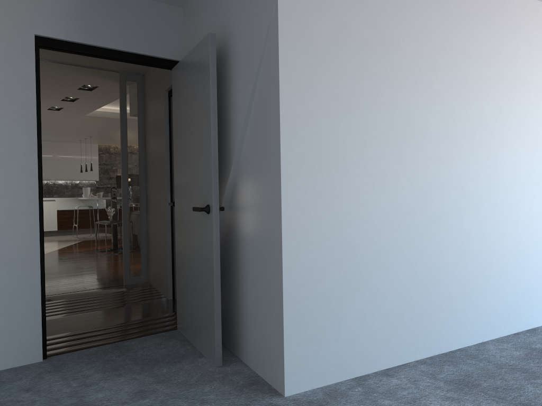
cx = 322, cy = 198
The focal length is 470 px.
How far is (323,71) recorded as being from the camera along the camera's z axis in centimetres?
253

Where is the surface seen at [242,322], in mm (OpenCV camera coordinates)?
(-499, 777, 2918)

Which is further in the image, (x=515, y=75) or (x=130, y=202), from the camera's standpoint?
(x=130, y=202)

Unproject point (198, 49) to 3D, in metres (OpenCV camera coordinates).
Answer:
(-0.79, -0.96, 2.99)

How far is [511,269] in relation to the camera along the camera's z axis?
11.1 feet

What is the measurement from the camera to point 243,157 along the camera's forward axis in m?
2.85

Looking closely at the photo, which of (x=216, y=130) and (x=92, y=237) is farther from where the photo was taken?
(x=92, y=237)

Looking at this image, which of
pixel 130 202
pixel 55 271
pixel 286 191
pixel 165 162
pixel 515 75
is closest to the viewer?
pixel 286 191

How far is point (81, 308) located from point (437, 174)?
137 inches

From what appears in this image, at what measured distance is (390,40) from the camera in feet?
9.13

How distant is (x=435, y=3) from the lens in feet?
9.78

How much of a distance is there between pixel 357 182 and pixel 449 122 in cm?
85

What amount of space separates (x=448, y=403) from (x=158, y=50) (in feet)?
10.0

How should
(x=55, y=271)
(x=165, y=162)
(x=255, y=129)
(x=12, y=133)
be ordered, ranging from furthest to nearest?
(x=55, y=271), (x=165, y=162), (x=12, y=133), (x=255, y=129)

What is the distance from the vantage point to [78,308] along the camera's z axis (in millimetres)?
4352

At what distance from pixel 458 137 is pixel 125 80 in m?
4.11

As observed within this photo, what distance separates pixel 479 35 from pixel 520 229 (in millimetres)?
1432

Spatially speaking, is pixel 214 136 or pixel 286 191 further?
pixel 214 136

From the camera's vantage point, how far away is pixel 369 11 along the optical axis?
8.85ft

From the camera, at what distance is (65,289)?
5.24 m

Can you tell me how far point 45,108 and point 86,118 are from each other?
1077 millimetres

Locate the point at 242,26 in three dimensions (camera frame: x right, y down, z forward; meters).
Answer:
(-0.47, -1.01, 2.74)

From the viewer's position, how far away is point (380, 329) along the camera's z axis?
275 centimetres
